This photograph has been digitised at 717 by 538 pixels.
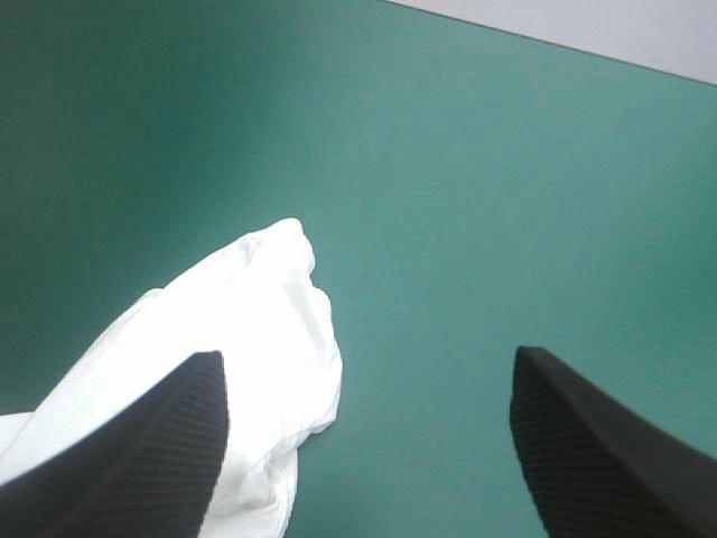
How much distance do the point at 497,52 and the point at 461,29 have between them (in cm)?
4.0

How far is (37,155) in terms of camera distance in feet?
1.340

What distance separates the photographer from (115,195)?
0.404 m

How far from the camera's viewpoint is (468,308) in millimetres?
403

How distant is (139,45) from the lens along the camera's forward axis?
45.7 cm

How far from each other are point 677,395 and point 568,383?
0.360 metres

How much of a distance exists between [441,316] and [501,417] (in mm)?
78

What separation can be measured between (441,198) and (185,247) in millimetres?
197

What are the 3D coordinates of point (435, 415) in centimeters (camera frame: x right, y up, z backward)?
(5.2, -11.5, -37.1)

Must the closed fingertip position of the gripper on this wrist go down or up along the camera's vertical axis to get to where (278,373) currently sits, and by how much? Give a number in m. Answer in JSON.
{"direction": "down", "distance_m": 0.054}

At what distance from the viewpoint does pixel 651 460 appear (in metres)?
0.076

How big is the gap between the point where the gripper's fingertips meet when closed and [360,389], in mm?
258

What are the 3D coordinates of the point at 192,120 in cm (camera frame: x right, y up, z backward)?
(-13.0, 9.6, -43.6)

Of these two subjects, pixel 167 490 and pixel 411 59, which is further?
pixel 411 59

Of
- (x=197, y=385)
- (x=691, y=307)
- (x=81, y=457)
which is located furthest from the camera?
(x=691, y=307)

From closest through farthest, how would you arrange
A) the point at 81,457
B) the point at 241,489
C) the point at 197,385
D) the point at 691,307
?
the point at 81,457, the point at 197,385, the point at 241,489, the point at 691,307

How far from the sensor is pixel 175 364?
1.175 feet

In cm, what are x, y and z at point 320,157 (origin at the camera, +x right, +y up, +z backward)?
(-2.9, 6.8, -43.7)

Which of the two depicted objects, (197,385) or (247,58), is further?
(247,58)

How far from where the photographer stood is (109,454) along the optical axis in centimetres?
8.0

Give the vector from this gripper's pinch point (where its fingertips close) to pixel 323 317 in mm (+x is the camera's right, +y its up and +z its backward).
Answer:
(-24, -18, -252)

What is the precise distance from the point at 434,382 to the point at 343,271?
100 mm

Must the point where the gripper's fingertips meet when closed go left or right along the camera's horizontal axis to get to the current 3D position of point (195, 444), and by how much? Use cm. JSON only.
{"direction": "left", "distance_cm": 3.1}

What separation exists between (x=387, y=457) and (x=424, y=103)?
0.923 ft

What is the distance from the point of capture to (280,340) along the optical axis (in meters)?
0.375

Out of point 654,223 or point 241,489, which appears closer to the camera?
point 241,489

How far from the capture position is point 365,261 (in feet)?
1.336
